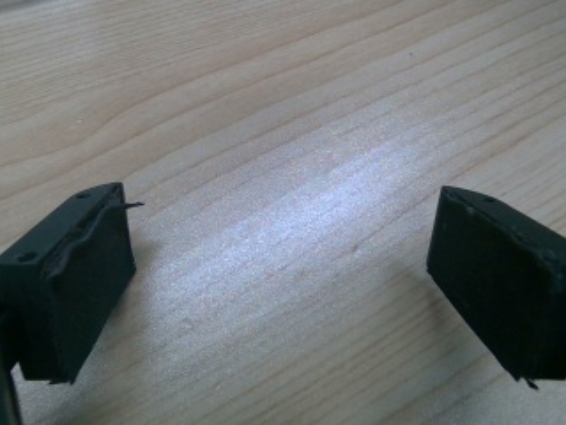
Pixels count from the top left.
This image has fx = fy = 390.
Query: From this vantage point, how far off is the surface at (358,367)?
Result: 3.8in.
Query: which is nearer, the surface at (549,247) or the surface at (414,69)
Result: The surface at (549,247).
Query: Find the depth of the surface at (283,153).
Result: 4.8in.
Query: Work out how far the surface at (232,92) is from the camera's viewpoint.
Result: 5.1in.
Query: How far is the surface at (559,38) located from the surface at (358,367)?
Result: 6.3in.
